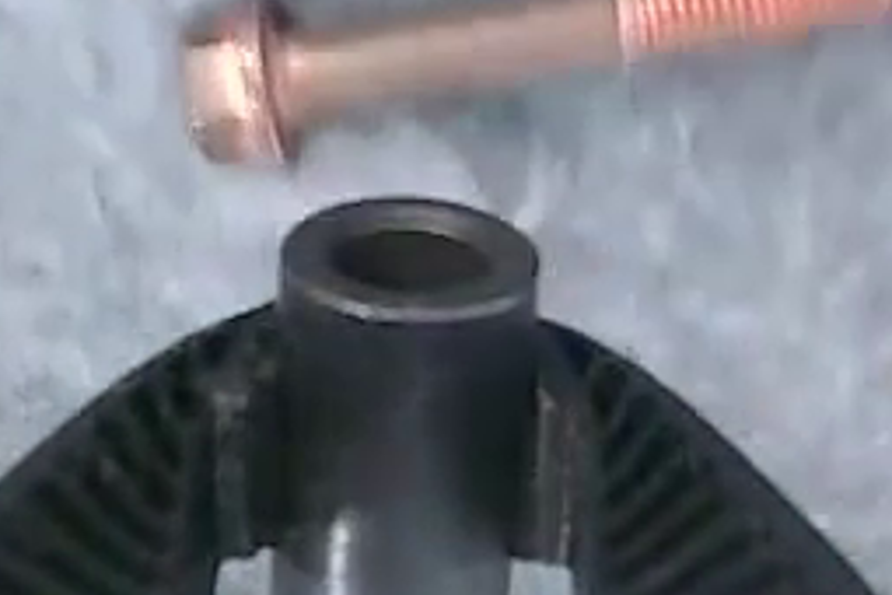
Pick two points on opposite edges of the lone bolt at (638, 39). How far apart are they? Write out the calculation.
True span: about 7.5 cm
Edge pixels: (182, 89), (888, 12)
Span in pixels = sqrt((888 - 182)^2 + (89 - 12)^2) = 710 px
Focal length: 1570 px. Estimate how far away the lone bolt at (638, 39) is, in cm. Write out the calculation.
Depth = focal length * true span / span in pixels = 1570 * 7.5 / 710 = 16.6 cm
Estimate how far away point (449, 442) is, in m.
0.110
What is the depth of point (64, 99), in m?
0.176
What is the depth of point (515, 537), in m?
0.119
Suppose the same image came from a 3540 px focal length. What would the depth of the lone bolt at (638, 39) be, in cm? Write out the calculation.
Depth = focal length * true span / span in pixels = 3540 * 7.5 / 710 = 37.4 cm
